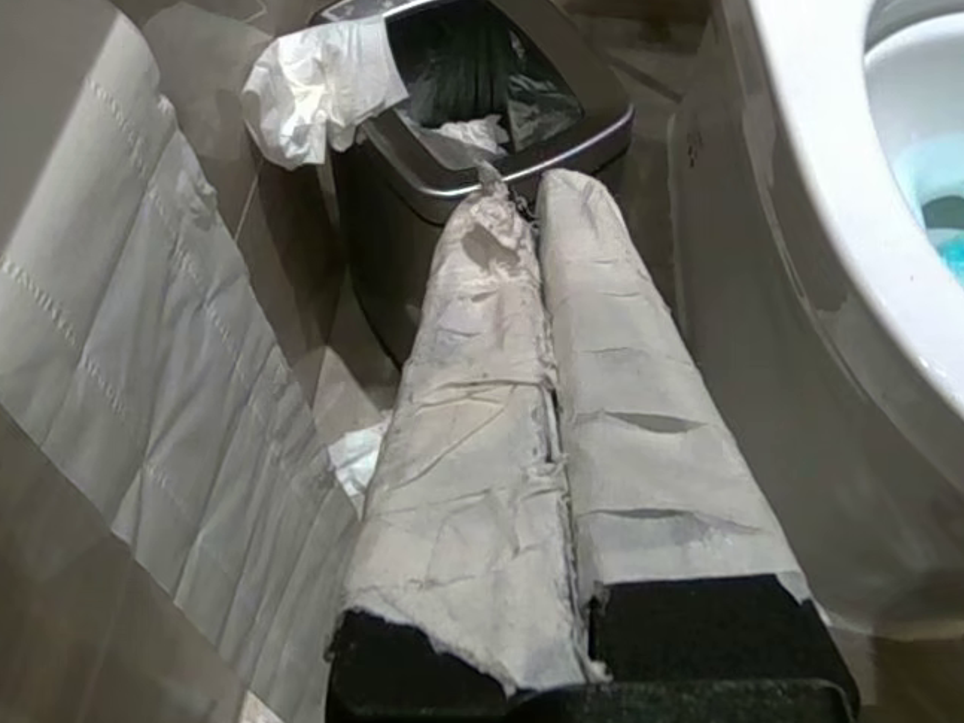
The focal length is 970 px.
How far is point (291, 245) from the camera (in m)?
0.782
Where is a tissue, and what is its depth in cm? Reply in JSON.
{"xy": [321, 84], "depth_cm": 66.9}
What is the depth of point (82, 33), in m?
0.239
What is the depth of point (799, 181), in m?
0.469
